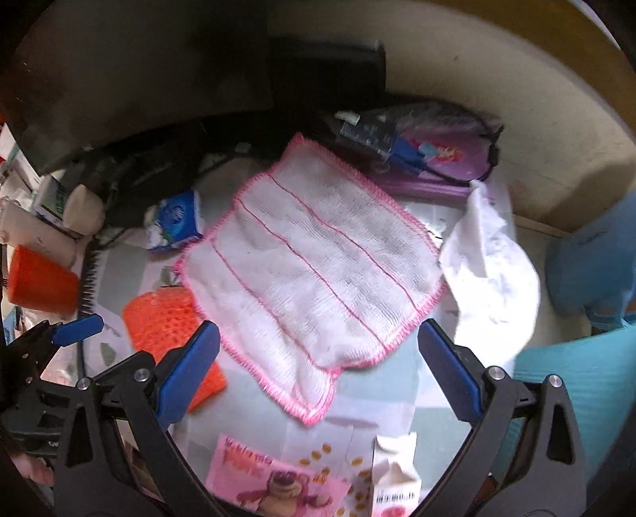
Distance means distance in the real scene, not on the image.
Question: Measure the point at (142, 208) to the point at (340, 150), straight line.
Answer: about 25.6 cm

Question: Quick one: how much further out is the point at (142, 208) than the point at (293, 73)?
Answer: about 9.8 cm

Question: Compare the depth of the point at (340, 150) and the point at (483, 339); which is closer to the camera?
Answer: the point at (483, 339)

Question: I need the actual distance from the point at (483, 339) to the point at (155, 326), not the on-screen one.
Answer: about 28.8 cm

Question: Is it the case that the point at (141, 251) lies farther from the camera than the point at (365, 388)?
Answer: yes

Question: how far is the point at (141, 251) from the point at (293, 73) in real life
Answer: about 26.4 cm

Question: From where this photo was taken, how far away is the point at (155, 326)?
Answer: about 17.4 cm

